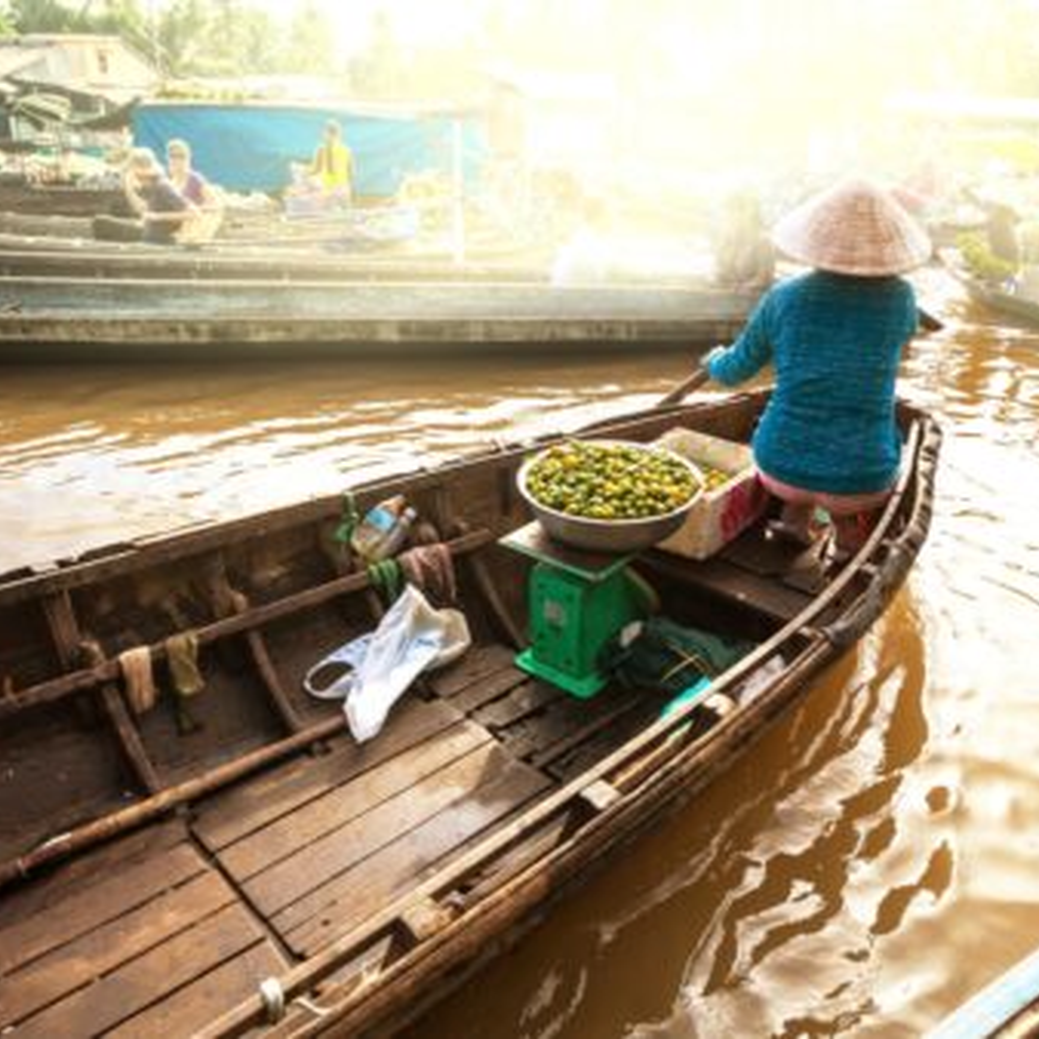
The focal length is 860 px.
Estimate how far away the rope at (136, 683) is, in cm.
393.6
